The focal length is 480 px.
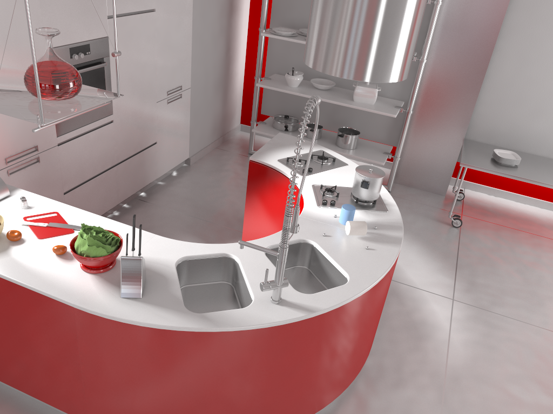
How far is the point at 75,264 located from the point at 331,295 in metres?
1.20

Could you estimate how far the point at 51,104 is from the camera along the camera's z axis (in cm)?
189

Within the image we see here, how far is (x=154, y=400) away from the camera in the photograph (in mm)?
2185

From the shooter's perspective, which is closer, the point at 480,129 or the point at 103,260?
the point at 103,260

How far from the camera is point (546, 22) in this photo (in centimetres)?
432

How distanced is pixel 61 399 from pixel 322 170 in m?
2.12

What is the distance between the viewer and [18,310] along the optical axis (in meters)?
2.18

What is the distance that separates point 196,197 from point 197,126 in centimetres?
95

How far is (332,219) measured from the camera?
285 centimetres

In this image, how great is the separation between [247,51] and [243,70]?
24 centimetres

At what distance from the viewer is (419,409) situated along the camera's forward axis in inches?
110

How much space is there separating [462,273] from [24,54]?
3.62m

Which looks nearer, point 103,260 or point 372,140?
point 103,260

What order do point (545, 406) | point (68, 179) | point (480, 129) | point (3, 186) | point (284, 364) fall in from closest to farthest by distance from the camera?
point (284, 364) → point (3, 186) → point (545, 406) → point (68, 179) → point (480, 129)

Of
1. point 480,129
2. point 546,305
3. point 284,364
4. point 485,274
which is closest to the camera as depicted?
point 284,364

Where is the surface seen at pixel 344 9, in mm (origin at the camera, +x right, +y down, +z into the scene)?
(357, -1042, 2522)

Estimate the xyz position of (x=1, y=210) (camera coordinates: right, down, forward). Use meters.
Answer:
(-1.45, 0.02, 2.53)

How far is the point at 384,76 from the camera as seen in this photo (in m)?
2.67

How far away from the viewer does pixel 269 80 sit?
17.0 feet

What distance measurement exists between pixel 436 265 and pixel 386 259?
1.76 metres

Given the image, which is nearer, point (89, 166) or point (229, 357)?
point (229, 357)

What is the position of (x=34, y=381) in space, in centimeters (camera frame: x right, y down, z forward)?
(-121, 88, 241)

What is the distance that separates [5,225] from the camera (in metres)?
2.42
